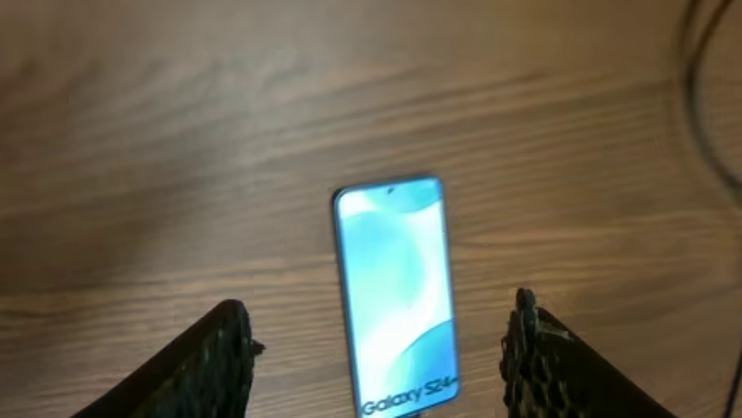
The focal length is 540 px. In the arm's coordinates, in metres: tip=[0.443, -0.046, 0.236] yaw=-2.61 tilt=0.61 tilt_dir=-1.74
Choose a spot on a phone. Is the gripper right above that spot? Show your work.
Phone: pixel (390, 213)
Going straight down, the gripper lands at: (215, 193)
Error right in the image ≈ 0.109 m
Error up in the image ≈ -0.016 m
Image right, in the arm's axes = (cos(yaw), sin(yaw)) = (cos(-2.61), sin(-2.61)) = (-0.862, -0.507)
Image up, in the arm's axes = (-sin(yaw), cos(yaw)) = (0.507, -0.862)
Move = error right × image right + error up × image up = 0.109 × (-0.862, -0.507) + (-0.016) × (0.507, -0.862) = (-0.102, -0.041) m
New position = tip + move = (0.443, -0.046) + (-0.102, -0.041) = (0.341, -0.087) m
Length of the move = √((-0.102)² + (-0.041)²) = 0.110 m
Lined up (within 0.02 m)? 0.110 ≥ 0.02, so no
